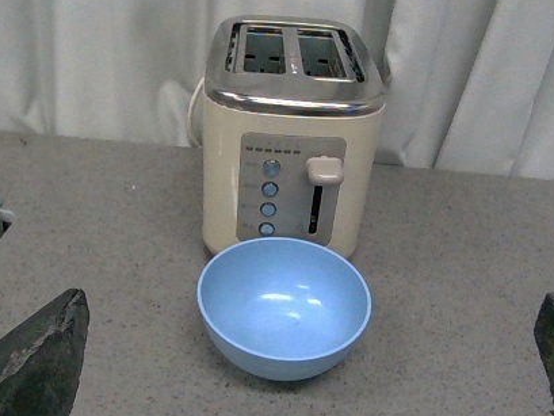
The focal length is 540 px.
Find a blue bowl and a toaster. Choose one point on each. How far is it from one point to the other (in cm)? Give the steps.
Blue bowl: at (286, 306), depth ≈ 47.7 cm
Toaster: at (309, 90), depth ≈ 42.7 cm
Offset across the image ≈ 18.1 cm
Depth offset = 47.7 - 42.7 = 5.0 cm
Total distance = √(offset across the image² + depth offset²) = √(18.1² + 5.0²) = 18.8 cm
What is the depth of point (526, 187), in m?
0.708
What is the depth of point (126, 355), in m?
0.428
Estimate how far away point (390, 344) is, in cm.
45.6
